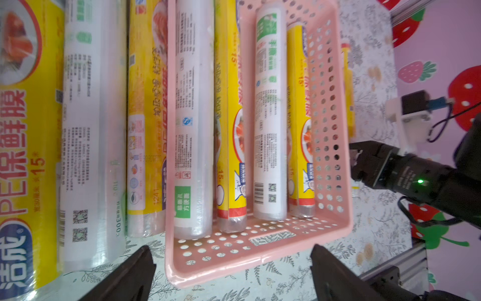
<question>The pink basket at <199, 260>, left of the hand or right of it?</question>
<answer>left</answer>
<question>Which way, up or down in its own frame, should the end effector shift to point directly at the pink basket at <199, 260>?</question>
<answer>down</answer>
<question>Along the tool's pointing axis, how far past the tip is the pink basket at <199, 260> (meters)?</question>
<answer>roughly 0.036 meters</answer>
